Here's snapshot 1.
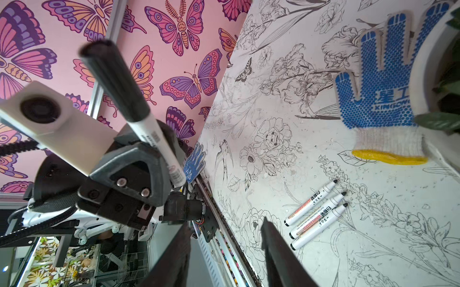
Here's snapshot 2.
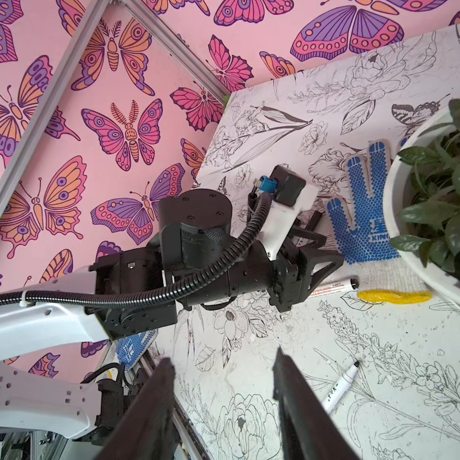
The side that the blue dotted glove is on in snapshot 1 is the right.
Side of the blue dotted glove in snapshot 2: right.
